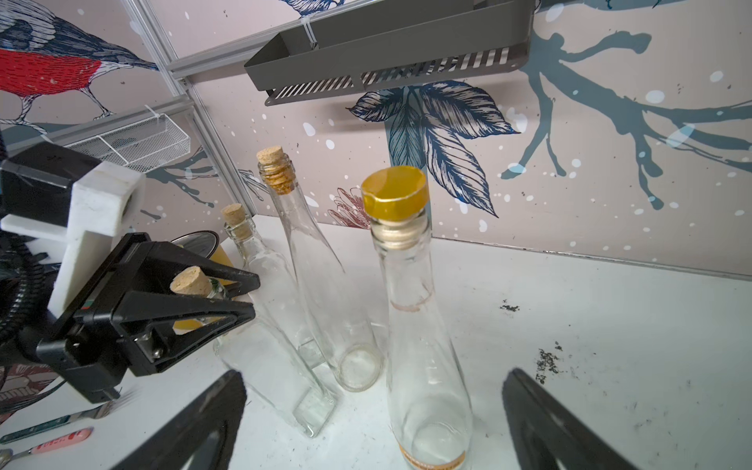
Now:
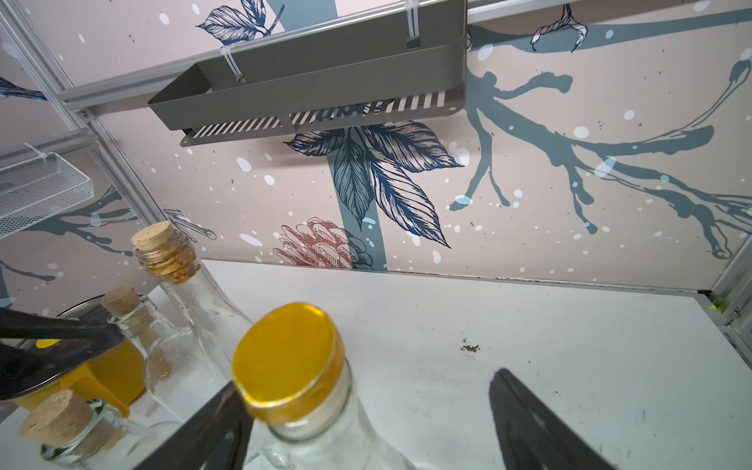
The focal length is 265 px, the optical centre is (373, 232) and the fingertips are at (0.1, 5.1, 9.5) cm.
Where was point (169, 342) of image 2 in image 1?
[257, 260]
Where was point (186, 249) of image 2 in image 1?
[290, 168]
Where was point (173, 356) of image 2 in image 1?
[260, 270]
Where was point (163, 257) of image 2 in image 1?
[276, 171]
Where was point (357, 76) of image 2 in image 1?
[427, 35]
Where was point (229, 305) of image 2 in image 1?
[314, 224]
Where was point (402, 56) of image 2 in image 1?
[468, 15]
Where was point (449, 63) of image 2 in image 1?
[516, 18]
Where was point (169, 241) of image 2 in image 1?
[281, 159]
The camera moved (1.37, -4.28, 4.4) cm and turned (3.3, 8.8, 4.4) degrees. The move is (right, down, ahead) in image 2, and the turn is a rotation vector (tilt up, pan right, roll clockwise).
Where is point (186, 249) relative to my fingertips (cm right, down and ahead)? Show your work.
In image 1: (290, 168)
Lens distortion: small, but non-square pixels can throw off triangulation
Depth by eye ≈ 17.4 cm
Right of the camera = (x − centre x) × depth / focal length = (186 − 373) × 17.4 / 265 = -12.3 cm
Down from the camera = (y − centre y) × depth / focal length = (249 − 232) × 17.4 / 265 = 1.1 cm
Offset = (right, down, depth) − fingertips = (-12.3, 1.1, 17.4) − (0.1, 5.1, 9.5) = (-12.4, -4.0, 7.9) cm
If I closed now, would that point be between the fingertips? no
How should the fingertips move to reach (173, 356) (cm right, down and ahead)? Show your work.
In image 1: (260, 270)
Lens distortion: small, but non-square pixels can throw off triangulation
Depth by eye ≈ 25.1 cm
Right of the camera ≈ -19.1 cm
Down from the camera ≈ 11.1 cm
Offset = (right, down, depth) − fingertips = (-19.1, 11.1, 25.1) − (0.1, 5.1, 9.5) = (-19.2, 6.0, 15.6) cm
If I closed now, would that point be between the fingertips? no
